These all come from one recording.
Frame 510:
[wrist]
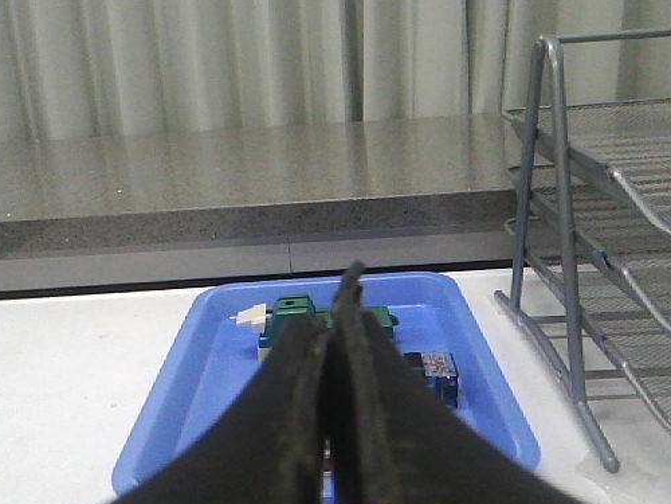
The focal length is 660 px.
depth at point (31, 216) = 75.6 centimetres
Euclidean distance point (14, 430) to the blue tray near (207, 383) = 14.9 centimetres
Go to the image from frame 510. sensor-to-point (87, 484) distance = 45.6 centimetres
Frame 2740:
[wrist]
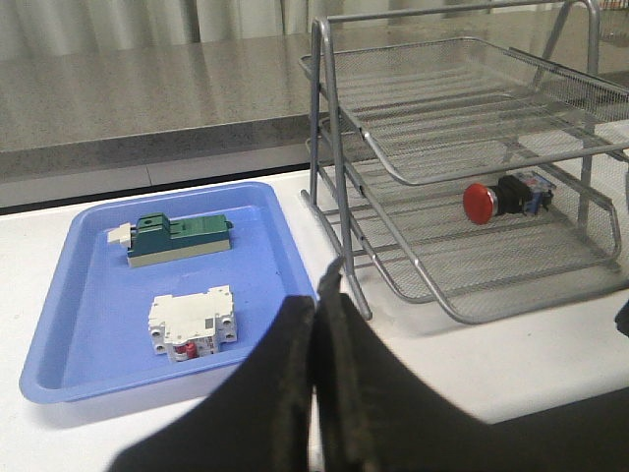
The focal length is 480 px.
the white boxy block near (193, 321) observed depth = 43.9 centimetres
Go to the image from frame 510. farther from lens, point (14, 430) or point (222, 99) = point (222, 99)
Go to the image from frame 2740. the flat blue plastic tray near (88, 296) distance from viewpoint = 53.3 centimetres
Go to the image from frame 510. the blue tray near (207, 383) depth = 56.1 centimetres
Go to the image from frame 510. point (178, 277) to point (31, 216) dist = 17.9 centimetres
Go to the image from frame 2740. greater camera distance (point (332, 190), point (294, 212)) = point (294, 212)
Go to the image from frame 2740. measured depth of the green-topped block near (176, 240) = 57.2 centimetres
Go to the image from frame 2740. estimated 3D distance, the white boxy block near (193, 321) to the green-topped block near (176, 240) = 15.7 centimetres
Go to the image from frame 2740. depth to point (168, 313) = 45.0 centimetres
